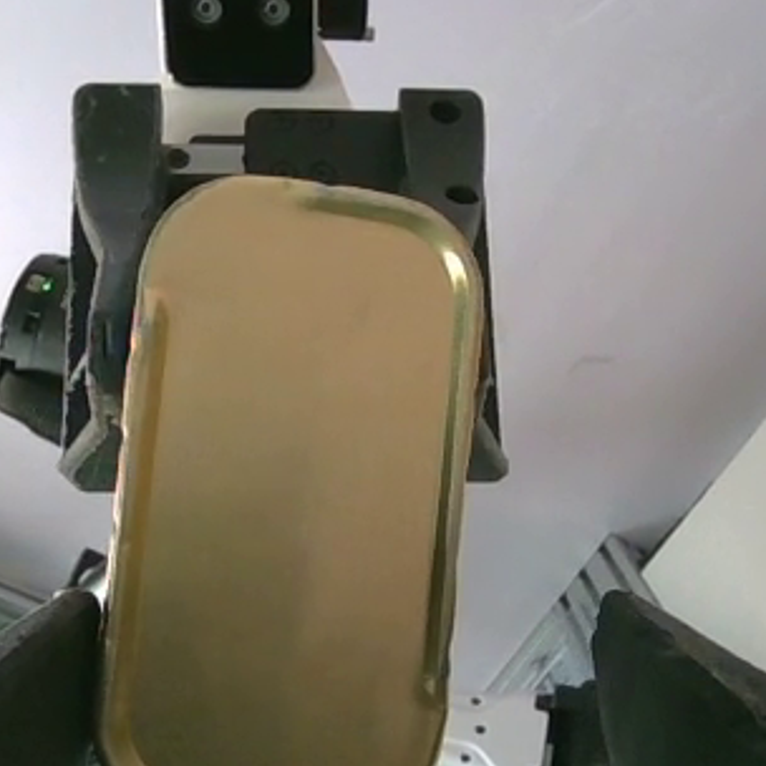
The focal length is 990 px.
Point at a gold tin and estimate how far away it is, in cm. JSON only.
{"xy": [298, 399], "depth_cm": 14.3}
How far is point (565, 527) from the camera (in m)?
0.88
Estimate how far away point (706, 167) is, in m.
0.74
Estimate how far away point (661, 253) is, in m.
0.77
